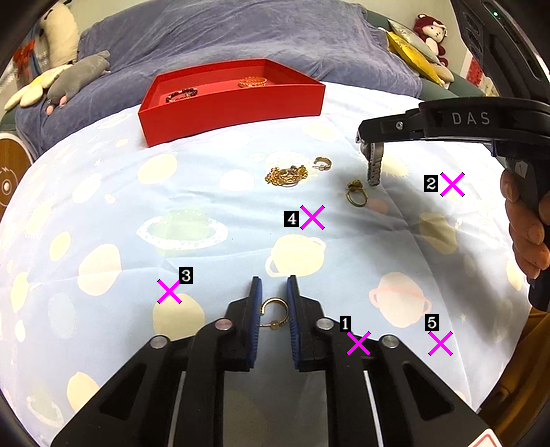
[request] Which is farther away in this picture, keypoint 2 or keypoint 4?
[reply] Keypoint 2
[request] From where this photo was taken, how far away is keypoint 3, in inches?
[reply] Approx. 4.7 inches
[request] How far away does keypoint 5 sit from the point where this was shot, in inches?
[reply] Approx. 4.1 inches
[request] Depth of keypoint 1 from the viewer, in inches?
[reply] Approx. 2.8 inches
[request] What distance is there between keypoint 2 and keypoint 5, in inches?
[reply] Approx. 8.8 inches
